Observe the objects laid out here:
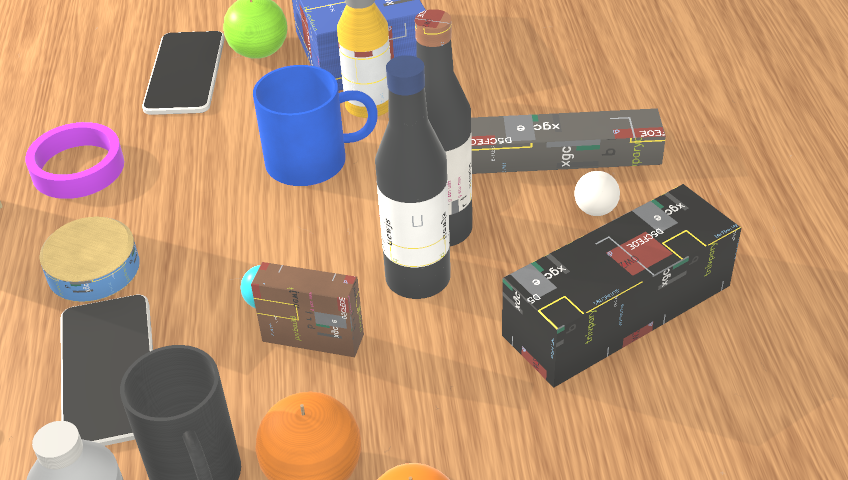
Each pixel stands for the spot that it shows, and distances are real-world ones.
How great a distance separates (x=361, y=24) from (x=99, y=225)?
32.6 centimetres

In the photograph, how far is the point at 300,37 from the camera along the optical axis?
1338mm

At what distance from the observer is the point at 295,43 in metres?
1.346

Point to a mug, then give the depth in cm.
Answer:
[307,134], 111.7 cm

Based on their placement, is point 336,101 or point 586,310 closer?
point 586,310

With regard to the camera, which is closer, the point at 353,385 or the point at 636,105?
the point at 353,385

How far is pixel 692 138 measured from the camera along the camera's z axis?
3.904 feet

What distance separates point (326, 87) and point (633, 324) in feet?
1.312

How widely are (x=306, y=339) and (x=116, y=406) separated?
16.6cm

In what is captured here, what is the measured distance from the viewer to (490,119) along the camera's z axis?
1165mm

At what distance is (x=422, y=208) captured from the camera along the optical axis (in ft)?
3.171

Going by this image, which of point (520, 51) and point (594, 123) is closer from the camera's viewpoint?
point (594, 123)

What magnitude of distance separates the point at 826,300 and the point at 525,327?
278mm

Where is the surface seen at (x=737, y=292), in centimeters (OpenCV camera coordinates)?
(27.9, 4.7, 103.0)

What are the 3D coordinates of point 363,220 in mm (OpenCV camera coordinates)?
(-58, -19, 1119)

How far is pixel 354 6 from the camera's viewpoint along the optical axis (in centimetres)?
115.6

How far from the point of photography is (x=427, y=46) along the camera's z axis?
3.122ft

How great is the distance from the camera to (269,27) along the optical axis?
1285 mm
